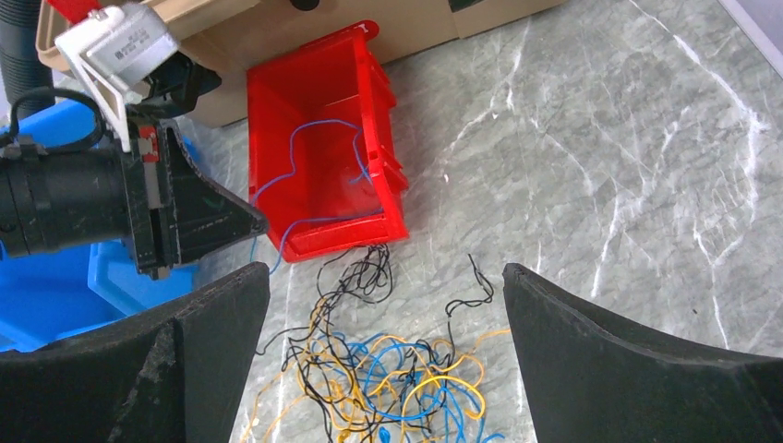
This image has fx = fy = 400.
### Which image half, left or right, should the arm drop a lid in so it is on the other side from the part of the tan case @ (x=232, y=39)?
right

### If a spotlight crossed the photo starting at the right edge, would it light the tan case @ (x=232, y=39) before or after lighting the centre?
after

